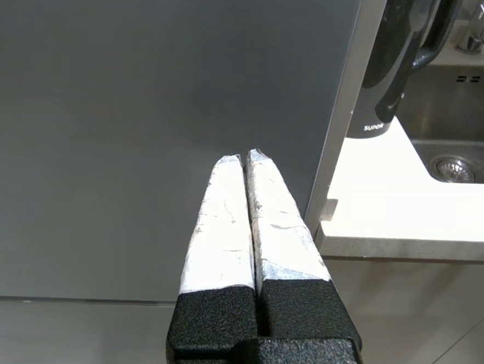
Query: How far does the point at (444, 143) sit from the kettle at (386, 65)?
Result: 53.8cm
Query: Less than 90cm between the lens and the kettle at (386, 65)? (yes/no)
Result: yes
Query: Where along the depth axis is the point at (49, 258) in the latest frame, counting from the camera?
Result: 35.8cm
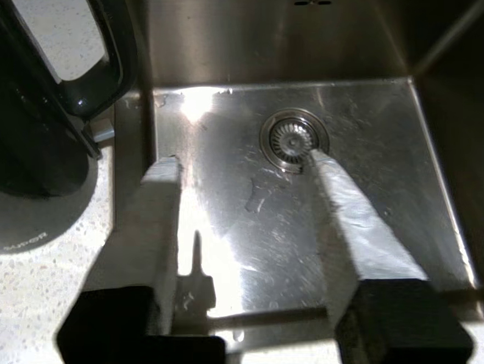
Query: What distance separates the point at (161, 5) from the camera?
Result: 42.0cm
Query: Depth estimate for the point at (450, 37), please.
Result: 55.0cm
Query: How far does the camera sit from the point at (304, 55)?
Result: 55.4cm
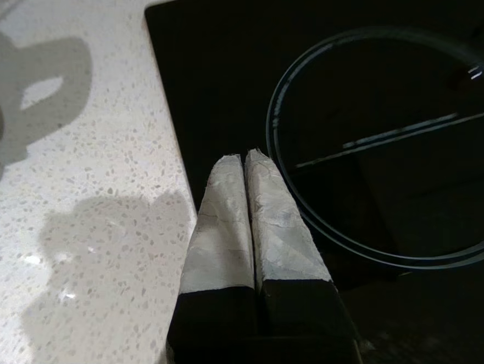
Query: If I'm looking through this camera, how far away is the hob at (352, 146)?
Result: 26.6cm
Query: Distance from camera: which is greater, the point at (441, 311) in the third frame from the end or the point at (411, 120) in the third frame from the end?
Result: the point at (411, 120) in the third frame from the end
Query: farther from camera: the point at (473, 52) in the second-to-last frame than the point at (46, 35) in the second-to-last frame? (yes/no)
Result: yes
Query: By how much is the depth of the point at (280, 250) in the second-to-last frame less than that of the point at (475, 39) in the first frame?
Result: 23.8cm
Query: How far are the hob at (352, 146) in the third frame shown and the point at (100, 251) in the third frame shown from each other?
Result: 19.2cm
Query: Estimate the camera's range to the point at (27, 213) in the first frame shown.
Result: 31.8cm
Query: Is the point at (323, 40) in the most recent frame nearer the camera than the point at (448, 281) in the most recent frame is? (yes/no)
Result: no
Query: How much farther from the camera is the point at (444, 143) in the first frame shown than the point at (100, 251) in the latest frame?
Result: 70.8cm
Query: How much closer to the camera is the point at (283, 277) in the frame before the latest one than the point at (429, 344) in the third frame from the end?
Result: 14.4cm
